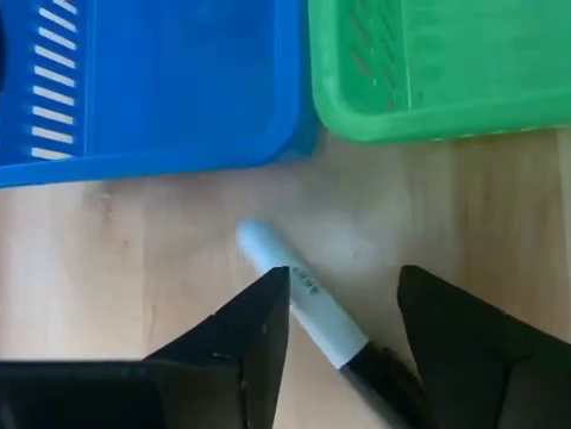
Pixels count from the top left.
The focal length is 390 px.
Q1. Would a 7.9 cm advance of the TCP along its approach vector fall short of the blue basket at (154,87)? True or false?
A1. False.

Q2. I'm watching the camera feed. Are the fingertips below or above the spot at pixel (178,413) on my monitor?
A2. Above.

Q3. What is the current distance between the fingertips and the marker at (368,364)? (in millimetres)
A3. About 22 mm.

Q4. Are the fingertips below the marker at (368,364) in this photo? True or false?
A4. False.

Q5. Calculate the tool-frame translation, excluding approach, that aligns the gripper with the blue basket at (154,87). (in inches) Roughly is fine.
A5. 3 in to the left, 2 in up.

